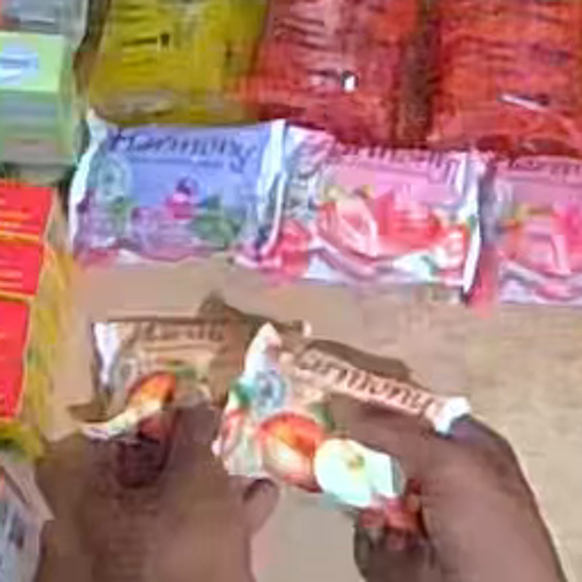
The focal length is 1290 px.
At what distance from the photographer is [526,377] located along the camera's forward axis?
0.64 meters

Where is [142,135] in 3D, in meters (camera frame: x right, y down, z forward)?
(-0.073, -0.076, 0.625)

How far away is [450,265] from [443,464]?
0.12m

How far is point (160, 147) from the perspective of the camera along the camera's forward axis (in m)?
0.62

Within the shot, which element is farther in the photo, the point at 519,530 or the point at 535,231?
the point at 535,231

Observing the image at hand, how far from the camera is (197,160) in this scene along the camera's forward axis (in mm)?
622

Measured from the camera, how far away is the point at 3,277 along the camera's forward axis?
0.56 metres

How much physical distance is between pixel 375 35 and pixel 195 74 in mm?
92

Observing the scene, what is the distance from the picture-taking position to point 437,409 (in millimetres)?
581

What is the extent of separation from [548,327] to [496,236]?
2.20 inches

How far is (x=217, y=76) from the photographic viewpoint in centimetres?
63.8

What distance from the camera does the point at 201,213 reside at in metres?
0.62

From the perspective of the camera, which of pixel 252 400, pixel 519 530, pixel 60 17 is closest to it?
pixel 519 530

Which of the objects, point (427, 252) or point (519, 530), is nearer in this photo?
point (519, 530)

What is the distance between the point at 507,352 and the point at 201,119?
0.621 feet

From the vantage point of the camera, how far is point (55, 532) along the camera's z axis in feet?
2.03

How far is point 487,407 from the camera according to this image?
638 mm

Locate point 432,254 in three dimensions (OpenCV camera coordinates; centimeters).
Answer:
(6.7, -1.8, 62.1)

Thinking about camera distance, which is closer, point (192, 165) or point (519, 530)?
point (519, 530)

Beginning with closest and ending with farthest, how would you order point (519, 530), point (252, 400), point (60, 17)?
point (519, 530) < point (252, 400) < point (60, 17)

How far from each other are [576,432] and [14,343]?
0.27 m

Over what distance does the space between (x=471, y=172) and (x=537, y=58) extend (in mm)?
67

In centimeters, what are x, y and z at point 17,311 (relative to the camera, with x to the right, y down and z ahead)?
(-11.9, 0.9, 55.4)
